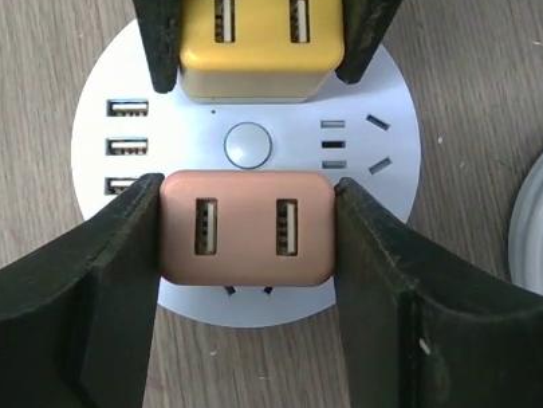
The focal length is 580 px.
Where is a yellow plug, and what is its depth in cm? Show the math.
Position in the image: (262, 27)
Endpoints: (183, 35), (342, 35)
Span in pixels = 342 - 183 = 159 px
Real span: about 3.8 cm
Distance from the camera = focal length * real span / span in pixels = 580 * 3.8 / 159 = 13.9 cm
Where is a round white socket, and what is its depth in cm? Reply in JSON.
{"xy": [341, 134], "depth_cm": 18.1}
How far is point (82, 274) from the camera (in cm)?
8.3
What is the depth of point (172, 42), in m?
0.133
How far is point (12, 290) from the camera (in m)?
0.075
